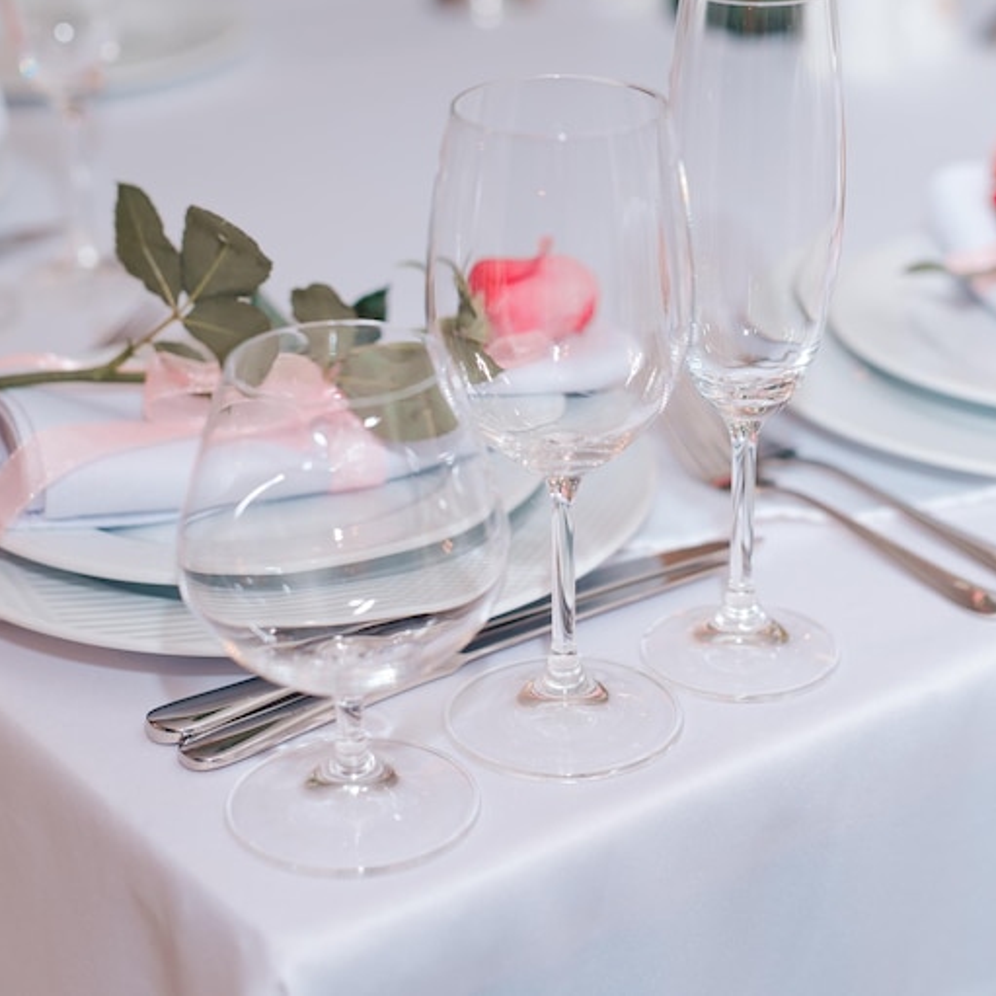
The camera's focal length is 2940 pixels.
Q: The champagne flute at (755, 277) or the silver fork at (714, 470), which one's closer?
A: champagne flute
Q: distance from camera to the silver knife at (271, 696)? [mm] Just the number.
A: 842
